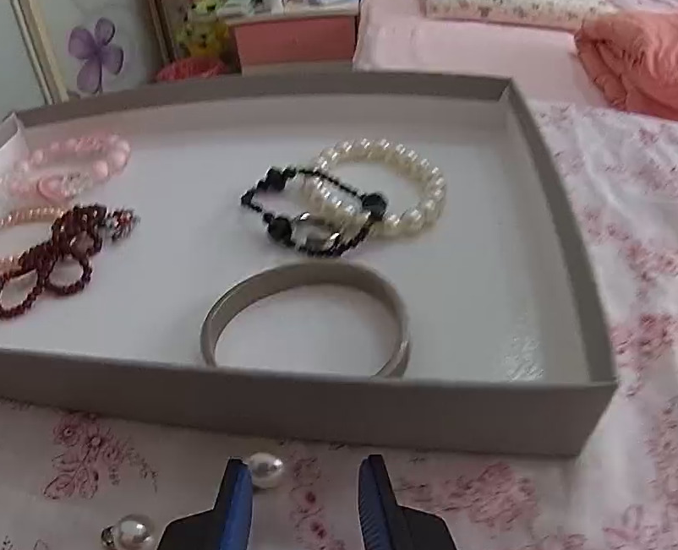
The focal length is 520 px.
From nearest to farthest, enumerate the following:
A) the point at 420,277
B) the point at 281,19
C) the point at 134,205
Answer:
the point at 420,277 < the point at 134,205 < the point at 281,19

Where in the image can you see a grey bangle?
(307, 330)

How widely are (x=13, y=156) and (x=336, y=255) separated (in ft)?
0.85

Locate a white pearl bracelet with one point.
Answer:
[391, 183]

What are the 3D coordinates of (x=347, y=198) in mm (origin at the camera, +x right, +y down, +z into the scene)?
(4, -33, 227)

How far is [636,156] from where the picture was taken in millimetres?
265

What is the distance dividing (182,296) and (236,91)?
0.502ft

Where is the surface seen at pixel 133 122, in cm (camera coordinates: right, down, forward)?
(-12.7, -10.0, 30.2)

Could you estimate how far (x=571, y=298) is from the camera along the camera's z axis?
0.16 meters

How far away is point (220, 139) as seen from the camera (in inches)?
11.34

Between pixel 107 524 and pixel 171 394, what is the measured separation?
44 millimetres

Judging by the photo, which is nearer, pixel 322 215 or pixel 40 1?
pixel 322 215

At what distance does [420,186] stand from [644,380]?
130 millimetres

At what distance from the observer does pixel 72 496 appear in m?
0.13

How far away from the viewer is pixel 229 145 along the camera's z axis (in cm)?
28.2

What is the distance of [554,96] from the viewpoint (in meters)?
1.06

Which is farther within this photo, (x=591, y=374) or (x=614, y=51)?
(x=614, y=51)

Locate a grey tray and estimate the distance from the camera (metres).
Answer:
(221, 399), 0.131 metres

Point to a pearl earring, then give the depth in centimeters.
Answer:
(265, 470), 13.2 centimeters

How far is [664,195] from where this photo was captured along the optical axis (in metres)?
0.23

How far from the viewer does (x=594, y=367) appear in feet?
0.42
